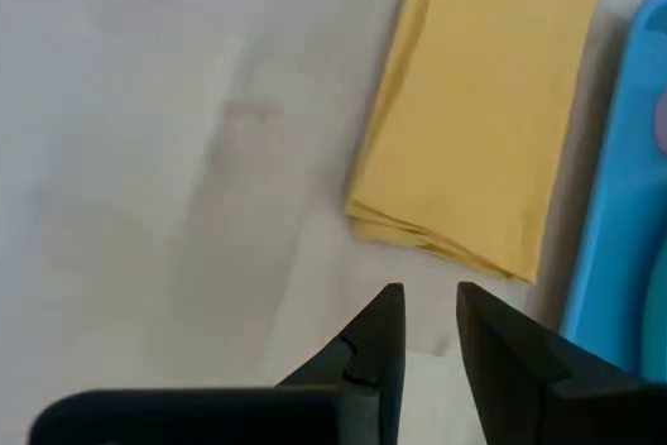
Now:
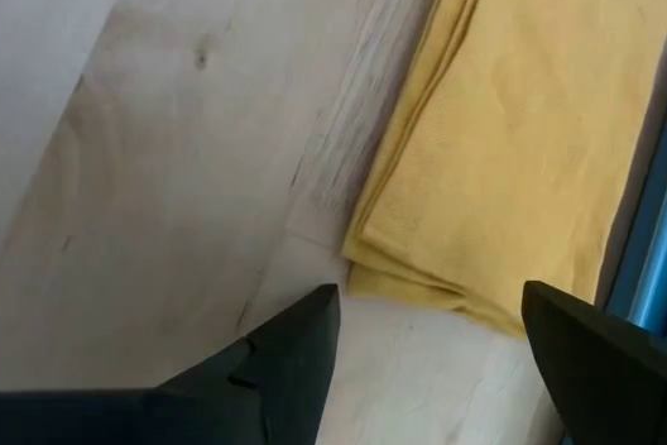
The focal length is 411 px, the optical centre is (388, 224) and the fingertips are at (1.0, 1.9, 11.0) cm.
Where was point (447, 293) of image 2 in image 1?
[414, 232]
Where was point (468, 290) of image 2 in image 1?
[429, 230]
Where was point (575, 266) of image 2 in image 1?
[523, 222]
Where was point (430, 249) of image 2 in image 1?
[397, 203]
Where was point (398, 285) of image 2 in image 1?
[379, 227]
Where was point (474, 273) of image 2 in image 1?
[432, 219]
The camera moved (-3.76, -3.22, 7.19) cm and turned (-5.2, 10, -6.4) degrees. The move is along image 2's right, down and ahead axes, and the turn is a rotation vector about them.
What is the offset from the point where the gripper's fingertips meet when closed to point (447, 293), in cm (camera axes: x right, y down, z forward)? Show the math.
Same point in image 1: (414, 232)
Lens distortion: small
Without the rotation = (414, 232) rotated by (5.2, -10, 6.4) degrees = (343, 193)
Parallax in x = 343 - 447 = -104 px
Pixels from centre = 343 - 388 = -45 px
Depth = (focal length * move right - pixels from centre * move ahead) / parallax = (411 * (-3.76) - (-45) * 7.19) / (-104) = (-1545.36 - (-323.55)) / (-104) = -1221.81 / (-104) = 11.7 cm
Right of the camera = (x - centre x) * depth / focal length = (447 - 388) * 11.7 / 411 = 1.7 cm
Down from the camera = (y - centre y) * depth / focal length = (293 - 224) * 11.7 / 411 = 2.0 cm
From the fingertips = (right, down, depth) - fingertips = (1.7, 2.0, 11.7) - (1.0, 1.9, 11.0) = (0.7, 0.1, 0.7) cm
Between the fingers? maybe
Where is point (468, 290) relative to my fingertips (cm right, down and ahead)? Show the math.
Same point in image 1: (429, 230)
Lens distortion: small
Without the rotation = (429, 230) rotated by (5.2, -10, 6.4) degrees = (358, 193)
Parallax in x = 358 - 468 = -110 px
Pixels from centre = 358 - 388 = -30 px
Depth = (focal length * move right - pixels from centre * move ahead) / parallax = (411 * (-3.76) - (-30) * 7.19) / (-110) = (-1545.36 - (-215.7)) / (-110) = -1329.66 / (-110) = 12.1 cm
Right of the camera = (x - centre x) * depth / focal length = (468 - 388) * 12.1 / 411 = 2.4 cm
Down from the camera = (y - centre y) * depth / focal length = (290 - 224) * 12.1 / 411 = 1.9 cm
From the fingertips = (right, down, depth) - fingertips = (2.4, 1.9, 12.1) - (1.0, 1.9, 11.0) = (1.4, 0.0, 1.1) cm
Between the fingers? maybe
